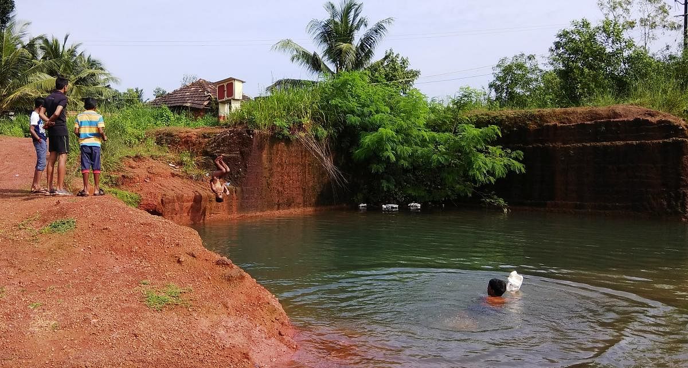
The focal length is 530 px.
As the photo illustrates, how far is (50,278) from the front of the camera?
16.3ft

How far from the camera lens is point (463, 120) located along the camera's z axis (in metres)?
18.1

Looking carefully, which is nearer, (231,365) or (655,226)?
(231,365)

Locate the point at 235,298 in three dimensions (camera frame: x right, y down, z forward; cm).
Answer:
(-102, 108, 505)

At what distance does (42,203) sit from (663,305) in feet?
27.2

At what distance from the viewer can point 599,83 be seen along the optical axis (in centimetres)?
2062

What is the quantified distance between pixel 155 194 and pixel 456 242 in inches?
279

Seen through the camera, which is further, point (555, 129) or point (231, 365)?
point (555, 129)

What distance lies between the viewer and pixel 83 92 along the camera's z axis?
93.9 feet

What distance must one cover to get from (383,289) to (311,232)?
5.13 metres

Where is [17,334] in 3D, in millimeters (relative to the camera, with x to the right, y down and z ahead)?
(-2449, 1131, 4004)

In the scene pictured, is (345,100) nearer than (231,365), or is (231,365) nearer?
(231,365)

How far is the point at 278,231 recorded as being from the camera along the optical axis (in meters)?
12.2

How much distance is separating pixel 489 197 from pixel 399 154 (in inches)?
154

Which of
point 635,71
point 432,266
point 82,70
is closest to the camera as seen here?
point 432,266

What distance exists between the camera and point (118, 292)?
15.5 feet

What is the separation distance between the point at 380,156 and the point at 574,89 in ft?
31.8

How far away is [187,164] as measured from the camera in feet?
48.6

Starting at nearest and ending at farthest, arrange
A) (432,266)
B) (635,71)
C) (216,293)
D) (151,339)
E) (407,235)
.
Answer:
(151,339) < (216,293) < (432,266) < (407,235) < (635,71)

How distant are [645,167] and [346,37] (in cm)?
1630

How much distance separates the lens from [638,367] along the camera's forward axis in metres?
4.61

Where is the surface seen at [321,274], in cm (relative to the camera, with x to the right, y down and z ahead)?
(-34, 136, 809)

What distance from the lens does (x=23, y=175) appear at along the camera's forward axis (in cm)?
1153
